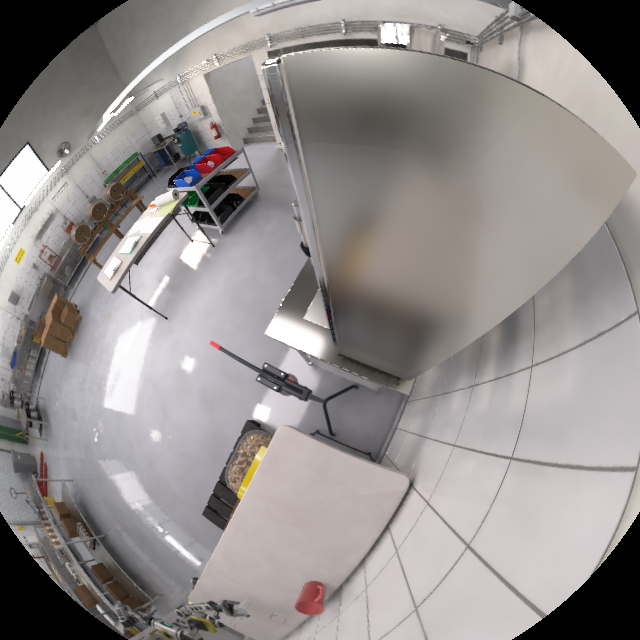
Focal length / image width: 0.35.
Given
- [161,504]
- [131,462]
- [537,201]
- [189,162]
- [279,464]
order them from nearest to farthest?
1. [537,201]
2. [279,464]
3. [161,504]
4. [131,462]
5. [189,162]

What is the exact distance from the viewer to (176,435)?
1712 millimetres

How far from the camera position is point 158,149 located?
352.8cm

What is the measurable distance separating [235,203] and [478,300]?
326.2 cm

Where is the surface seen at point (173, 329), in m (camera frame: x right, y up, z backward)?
(-1.675, -0.109, -2.195)

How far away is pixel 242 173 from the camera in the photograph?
8.227 feet

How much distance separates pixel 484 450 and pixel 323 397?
4.655ft

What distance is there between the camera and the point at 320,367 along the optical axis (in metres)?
1.839

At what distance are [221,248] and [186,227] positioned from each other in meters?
1.107

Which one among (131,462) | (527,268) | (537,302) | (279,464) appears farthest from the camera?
(131,462)

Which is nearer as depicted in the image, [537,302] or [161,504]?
[537,302]

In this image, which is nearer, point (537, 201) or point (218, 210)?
point (537, 201)

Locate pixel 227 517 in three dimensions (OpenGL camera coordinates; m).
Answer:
(-0.774, -1.653, -1.251)

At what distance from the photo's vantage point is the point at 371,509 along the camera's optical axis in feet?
2.223

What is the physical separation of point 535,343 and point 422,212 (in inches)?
19.17

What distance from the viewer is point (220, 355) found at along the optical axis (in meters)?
1.995

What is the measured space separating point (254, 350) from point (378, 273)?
5.950ft

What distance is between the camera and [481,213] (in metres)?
0.157

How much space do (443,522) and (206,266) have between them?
9.851 feet

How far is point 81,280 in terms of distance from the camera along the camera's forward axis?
3259mm

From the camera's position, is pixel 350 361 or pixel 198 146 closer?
pixel 350 361

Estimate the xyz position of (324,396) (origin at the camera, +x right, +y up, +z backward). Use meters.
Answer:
(0.036, -0.616, -1.739)

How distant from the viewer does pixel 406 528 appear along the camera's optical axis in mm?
508
